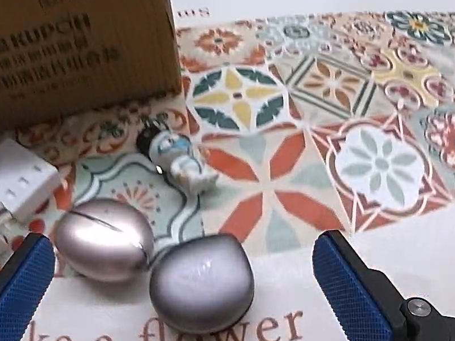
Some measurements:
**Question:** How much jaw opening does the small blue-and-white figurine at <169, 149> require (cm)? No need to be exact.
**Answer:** Approx. 3 cm

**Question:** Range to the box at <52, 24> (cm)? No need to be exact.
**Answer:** Approx. 24 cm

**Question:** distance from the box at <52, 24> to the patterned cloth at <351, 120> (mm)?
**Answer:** Approx. 246 mm

